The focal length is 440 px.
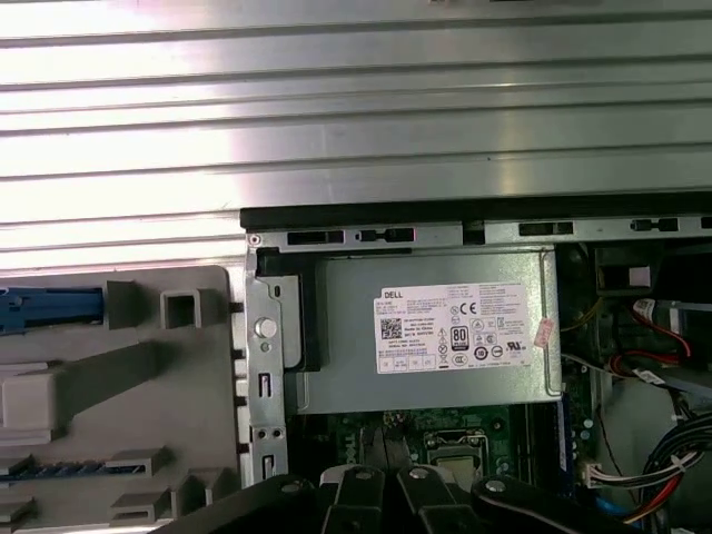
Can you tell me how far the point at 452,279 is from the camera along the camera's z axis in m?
0.22

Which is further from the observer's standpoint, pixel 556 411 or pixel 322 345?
pixel 556 411

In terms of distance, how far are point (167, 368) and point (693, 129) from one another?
1.651ft

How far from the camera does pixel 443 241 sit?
0.21m

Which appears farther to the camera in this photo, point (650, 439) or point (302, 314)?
point (650, 439)

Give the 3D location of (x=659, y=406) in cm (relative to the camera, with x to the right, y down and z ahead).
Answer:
(25.9, 11.5, 37.2)

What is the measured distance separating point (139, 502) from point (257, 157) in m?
0.29

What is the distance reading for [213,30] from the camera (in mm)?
380

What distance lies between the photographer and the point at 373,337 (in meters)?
0.22

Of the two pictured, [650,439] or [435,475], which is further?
[650,439]

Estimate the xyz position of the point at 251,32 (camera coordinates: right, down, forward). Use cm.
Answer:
(-9.1, -20.8, 38.0)

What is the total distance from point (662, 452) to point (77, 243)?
492mm

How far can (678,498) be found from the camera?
1.227ft

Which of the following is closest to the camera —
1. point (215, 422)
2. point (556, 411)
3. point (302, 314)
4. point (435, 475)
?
point (435, 475)

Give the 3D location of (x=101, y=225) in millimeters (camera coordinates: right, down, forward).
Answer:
(-218, -40, 375)

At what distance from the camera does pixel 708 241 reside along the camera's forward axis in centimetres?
26.0

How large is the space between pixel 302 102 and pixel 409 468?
1.097 ft

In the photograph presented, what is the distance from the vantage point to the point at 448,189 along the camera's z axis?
15.02 inches

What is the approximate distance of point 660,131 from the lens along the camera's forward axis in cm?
38.6

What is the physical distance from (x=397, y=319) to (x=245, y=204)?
212 millimetres

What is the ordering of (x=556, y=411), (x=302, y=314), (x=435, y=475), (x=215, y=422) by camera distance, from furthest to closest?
(x=215, y=422) > (x=556, y=411) > (x=302, y=314) > (x=435, y=475)

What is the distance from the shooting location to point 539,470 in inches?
13.77

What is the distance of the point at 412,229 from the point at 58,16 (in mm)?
386
